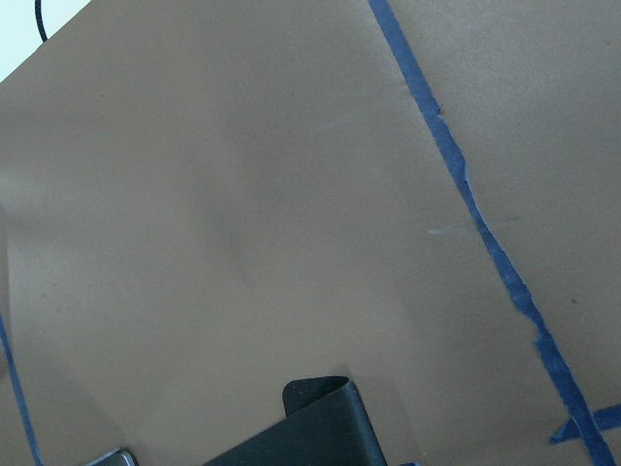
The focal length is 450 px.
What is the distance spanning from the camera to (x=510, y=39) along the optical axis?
24.3 cm

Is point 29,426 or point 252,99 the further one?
point 29,426

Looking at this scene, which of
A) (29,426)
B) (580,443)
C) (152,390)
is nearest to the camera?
(580,443)

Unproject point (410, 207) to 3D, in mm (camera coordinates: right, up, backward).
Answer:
(58, 14, -262)

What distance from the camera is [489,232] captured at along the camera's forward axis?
0.245 meters

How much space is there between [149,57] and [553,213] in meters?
0.297

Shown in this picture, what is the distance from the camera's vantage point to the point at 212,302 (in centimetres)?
31.3

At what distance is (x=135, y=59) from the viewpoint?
346 mm

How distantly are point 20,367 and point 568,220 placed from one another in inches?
17.03

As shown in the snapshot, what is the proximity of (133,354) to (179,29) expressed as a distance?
9.65 inches

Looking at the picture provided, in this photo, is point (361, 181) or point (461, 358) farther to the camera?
point (361, 181)

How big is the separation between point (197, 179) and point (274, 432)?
17.9 centimetres

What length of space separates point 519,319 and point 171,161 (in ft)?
0.829

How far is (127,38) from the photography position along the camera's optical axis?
0.350 metres

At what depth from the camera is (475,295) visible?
0.246 m

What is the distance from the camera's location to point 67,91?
1.226 ft

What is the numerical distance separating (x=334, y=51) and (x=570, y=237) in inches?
6.85

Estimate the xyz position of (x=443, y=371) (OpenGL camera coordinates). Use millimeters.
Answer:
(74, -78, -252)

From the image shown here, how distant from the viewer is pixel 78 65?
37.0cm

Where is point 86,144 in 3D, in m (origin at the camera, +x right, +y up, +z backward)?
(-0.182, 0.071, -0.364)

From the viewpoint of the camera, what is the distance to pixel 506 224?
241 millimetres

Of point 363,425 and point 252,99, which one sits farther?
point 252,99

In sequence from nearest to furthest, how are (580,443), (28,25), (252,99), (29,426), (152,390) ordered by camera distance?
(580,443)
(252,99)
(152,390)
(29,426)
(28,25)
